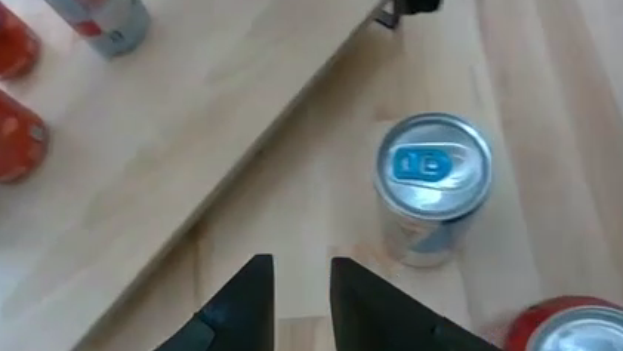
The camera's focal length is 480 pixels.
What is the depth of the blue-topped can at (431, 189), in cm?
20.3
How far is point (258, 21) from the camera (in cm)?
37.1
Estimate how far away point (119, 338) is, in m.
0.370
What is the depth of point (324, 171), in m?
0.368
